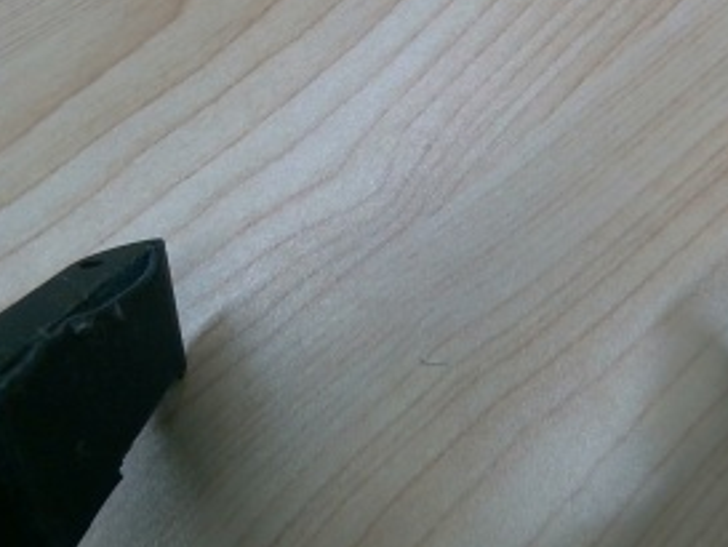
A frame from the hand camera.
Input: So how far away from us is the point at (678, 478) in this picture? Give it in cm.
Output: 8.4 cm, roughly.
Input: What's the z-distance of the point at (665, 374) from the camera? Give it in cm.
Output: Close to 9.0 cm.
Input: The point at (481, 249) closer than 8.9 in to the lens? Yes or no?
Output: yes
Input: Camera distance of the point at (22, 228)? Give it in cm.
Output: Approximately 11.1 cm.
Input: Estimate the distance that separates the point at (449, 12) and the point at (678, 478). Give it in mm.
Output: About 101 mm.
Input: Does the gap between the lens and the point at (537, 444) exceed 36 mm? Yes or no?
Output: yes
